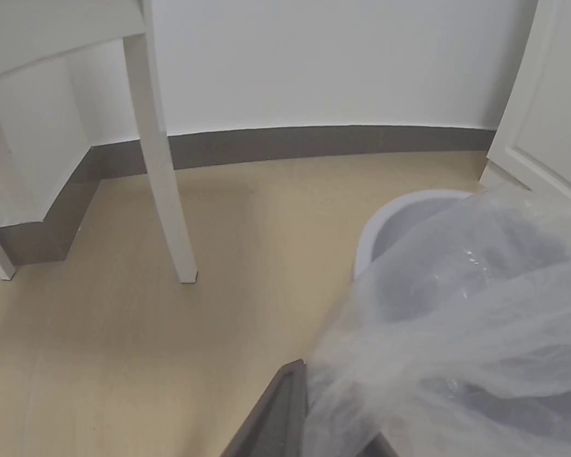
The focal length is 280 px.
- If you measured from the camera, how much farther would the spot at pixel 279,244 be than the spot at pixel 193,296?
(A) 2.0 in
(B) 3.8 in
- (B)
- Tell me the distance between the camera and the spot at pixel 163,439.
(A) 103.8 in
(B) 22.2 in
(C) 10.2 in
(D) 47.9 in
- (C)
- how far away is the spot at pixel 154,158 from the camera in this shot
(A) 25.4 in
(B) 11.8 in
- (B)
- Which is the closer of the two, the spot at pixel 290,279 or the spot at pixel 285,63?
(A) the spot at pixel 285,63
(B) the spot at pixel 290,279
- (B)
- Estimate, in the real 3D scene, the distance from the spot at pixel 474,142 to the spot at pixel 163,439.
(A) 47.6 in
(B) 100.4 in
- (A)
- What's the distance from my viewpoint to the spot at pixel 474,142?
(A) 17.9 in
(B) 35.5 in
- (B)
